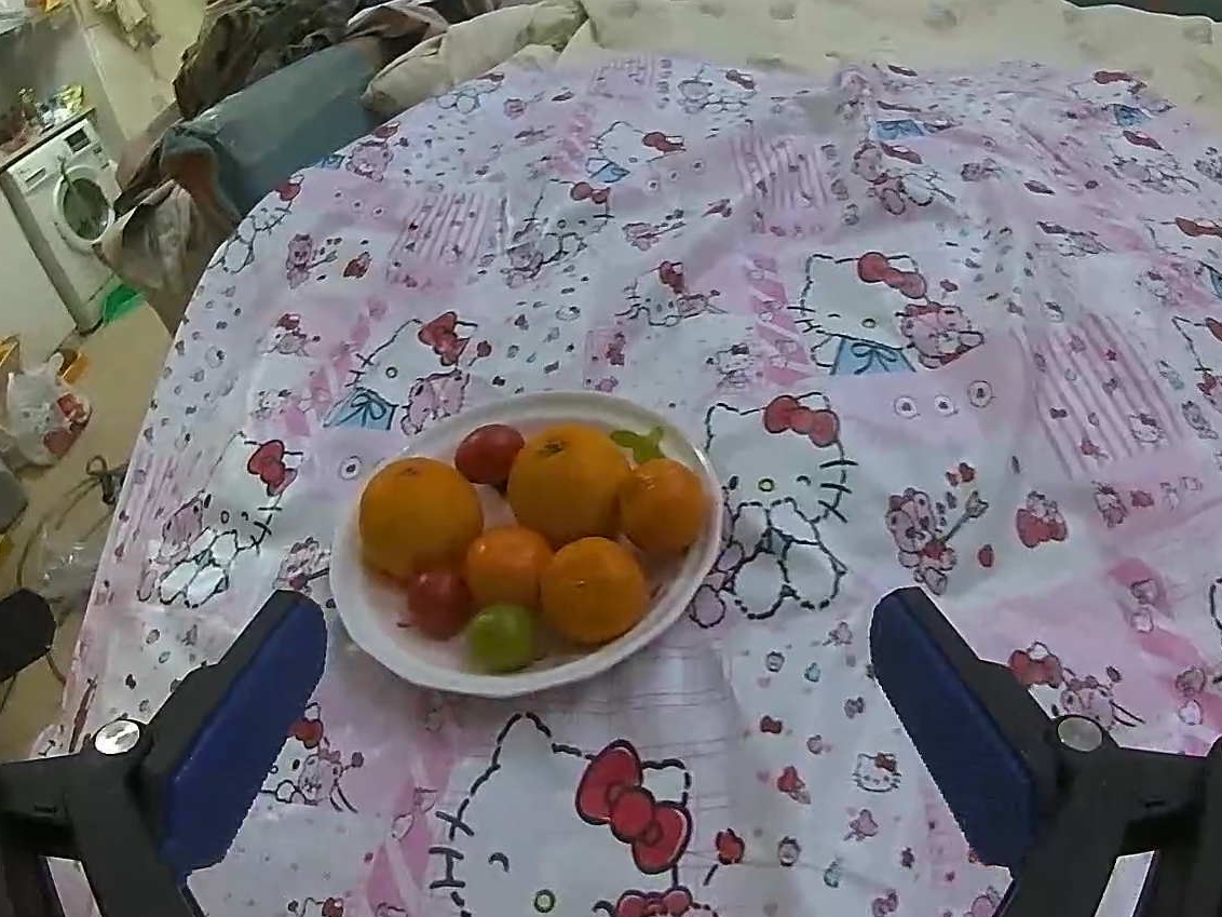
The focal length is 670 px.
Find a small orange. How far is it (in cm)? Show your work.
Location: (591, 587)
Edge pixels: (544, 615), (640, 567)
Size in the image = sqrt((640 - 544)^2 + (615 - 567)^2) = 107 px
Physical size: about 4.6 cm
Distance = focal length * physical size / size in the image = 670 * 4.6 / 107 = 28.8 cm
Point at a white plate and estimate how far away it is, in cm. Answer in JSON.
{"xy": [368, 602], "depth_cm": 30.3}
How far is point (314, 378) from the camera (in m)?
0.461
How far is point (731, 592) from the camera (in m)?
0.283
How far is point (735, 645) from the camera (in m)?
0.263
